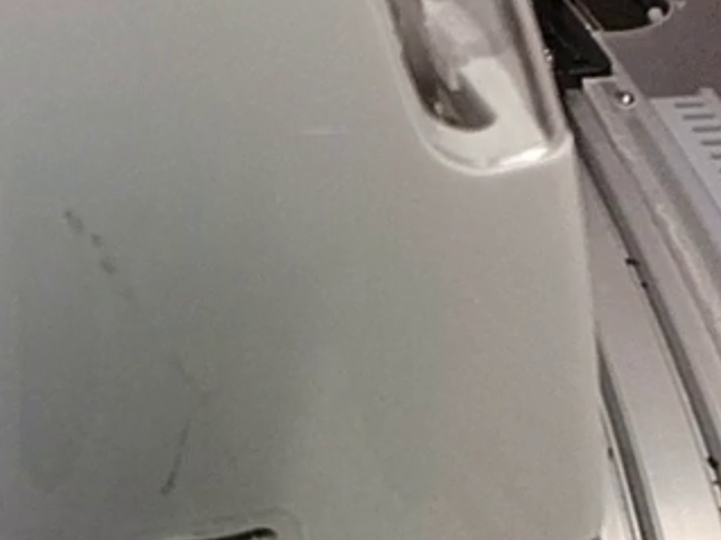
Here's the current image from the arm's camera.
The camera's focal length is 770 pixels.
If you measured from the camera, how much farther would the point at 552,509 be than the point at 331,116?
3.5 centimetres

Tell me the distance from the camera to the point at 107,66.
7.1 centimetres

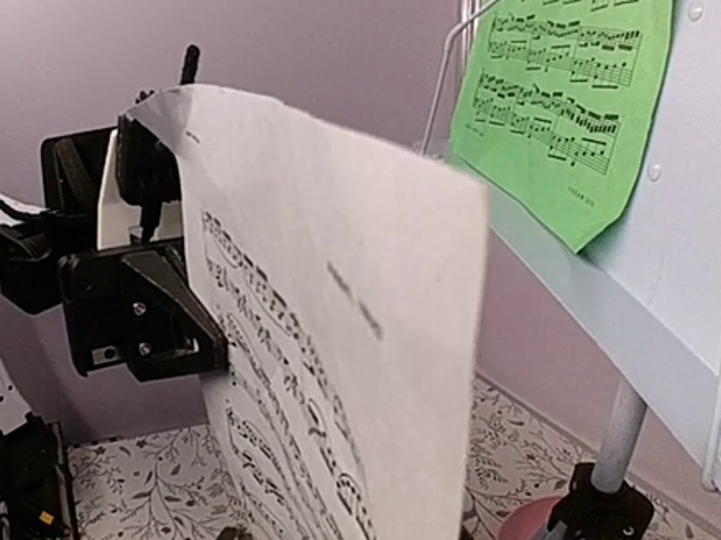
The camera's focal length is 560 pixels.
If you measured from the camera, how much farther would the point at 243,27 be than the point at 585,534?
46.8 centimetres

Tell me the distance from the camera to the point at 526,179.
28.8 centimetres

